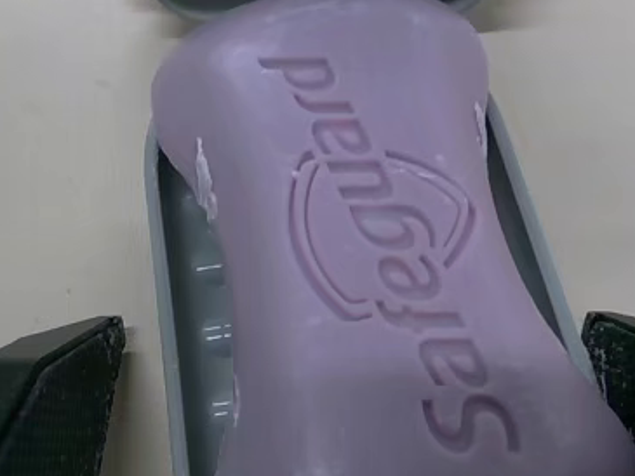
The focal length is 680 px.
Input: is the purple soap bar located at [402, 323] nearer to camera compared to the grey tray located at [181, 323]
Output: Yep
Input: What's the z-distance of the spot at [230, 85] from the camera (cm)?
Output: The depth is 9.3 centimeters.
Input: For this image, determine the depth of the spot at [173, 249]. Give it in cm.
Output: Estimated at 10.5 centimeters.
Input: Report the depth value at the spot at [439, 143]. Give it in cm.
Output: Roughly 9.0 centimeters.
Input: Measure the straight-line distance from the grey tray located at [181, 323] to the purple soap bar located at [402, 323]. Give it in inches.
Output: Around 1.5 inches, point to point.
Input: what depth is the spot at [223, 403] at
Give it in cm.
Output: That's 9.2 centimeters.
